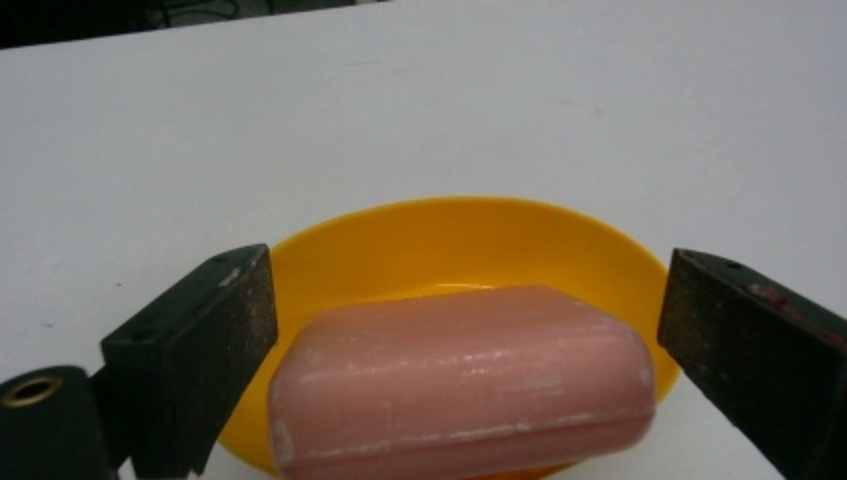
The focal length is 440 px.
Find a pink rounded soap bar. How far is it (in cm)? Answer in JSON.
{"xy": [456, 385], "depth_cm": 8.1}
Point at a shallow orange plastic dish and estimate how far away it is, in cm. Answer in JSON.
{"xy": [454, 245], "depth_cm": 13.6}
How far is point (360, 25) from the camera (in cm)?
26.2
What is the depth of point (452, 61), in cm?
24.7
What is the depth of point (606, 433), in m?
0.084
